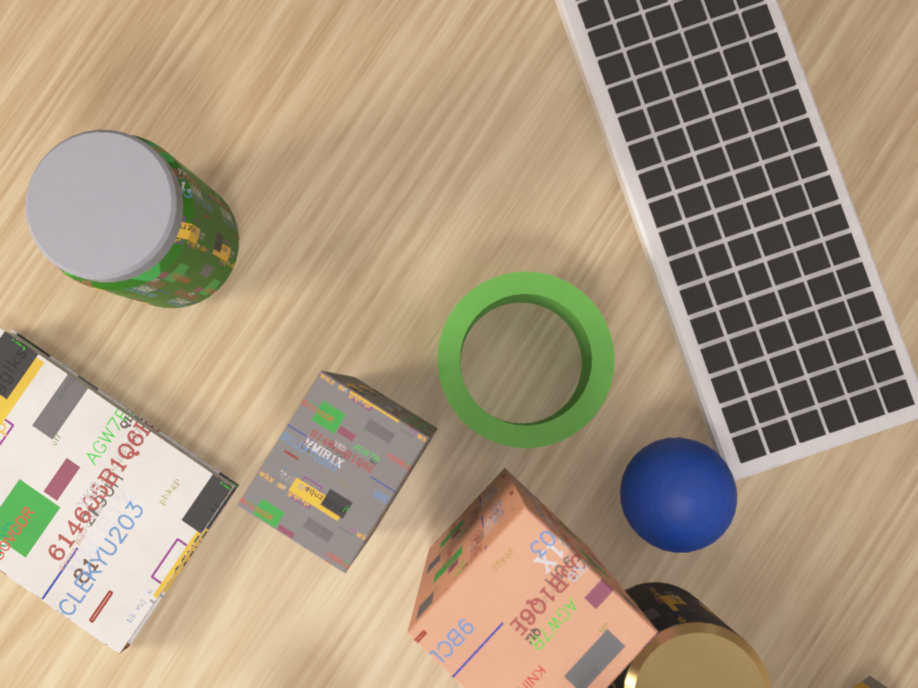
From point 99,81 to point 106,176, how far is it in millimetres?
161

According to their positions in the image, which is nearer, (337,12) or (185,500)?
(185,500)

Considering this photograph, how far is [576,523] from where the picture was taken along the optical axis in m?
0.566

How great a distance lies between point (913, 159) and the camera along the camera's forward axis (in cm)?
57.7

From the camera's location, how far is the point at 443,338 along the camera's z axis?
0.525 metres

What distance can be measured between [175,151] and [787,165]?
384mm

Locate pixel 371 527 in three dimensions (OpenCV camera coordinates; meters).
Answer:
(-0.042, 0.088, 0.436)

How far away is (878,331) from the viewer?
554 mm

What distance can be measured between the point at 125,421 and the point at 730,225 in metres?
0.388

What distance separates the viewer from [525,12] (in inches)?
23.06

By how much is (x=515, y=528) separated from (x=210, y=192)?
0.288 meters

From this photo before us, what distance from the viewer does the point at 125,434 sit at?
55.5 centimetres

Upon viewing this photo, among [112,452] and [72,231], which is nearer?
[72,231]

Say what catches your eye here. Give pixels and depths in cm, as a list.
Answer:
- box [523,600]: 36.0 cm

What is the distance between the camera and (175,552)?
55.0cm

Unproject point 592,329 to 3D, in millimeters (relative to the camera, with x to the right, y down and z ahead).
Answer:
(77, -9, 525)

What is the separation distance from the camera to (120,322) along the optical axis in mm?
576

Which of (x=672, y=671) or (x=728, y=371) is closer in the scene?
(x=672, y=671)
